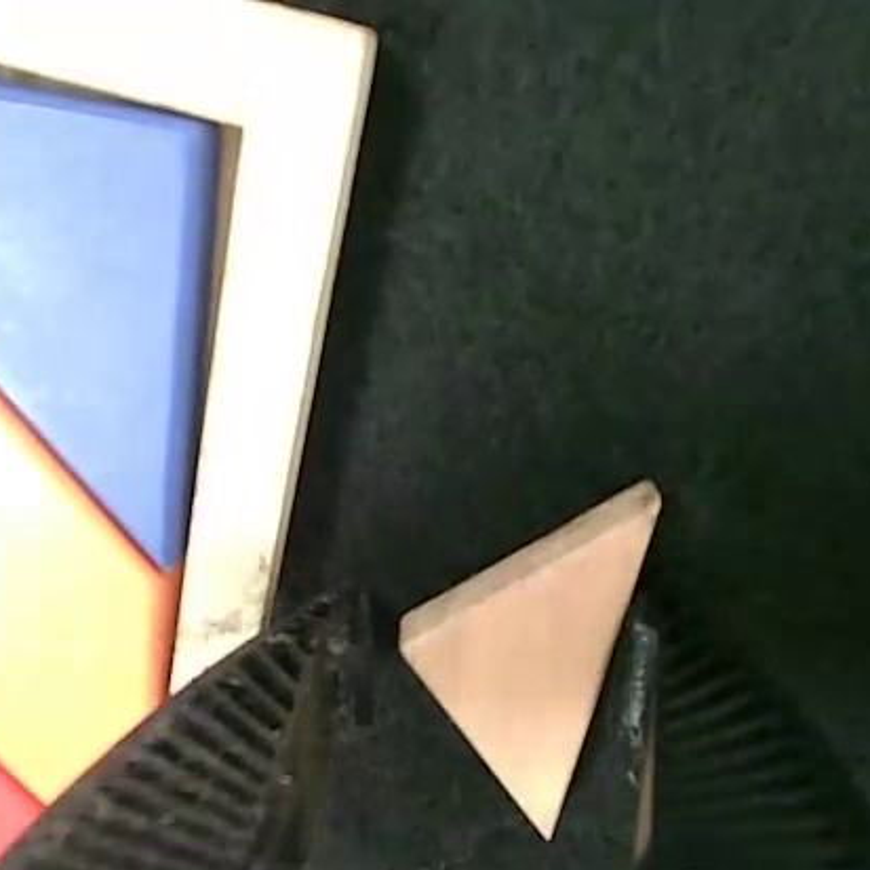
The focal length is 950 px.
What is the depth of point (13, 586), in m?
0.106
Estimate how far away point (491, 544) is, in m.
0.111
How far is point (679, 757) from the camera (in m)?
0.095
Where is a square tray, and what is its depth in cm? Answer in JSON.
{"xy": [274, 317], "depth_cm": 9.3}
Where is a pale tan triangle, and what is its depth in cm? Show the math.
Pixel: (542, 643)
Edges: (423, 602), (607, 663)
Size in pixels = √((607 − 423)² + (663 − 602)²) = 194 px
Real size ≈ 2.3 cm
Depth = focal length × real size / size in pixels = 950 × 2.3 / 194 = 11.3 cm
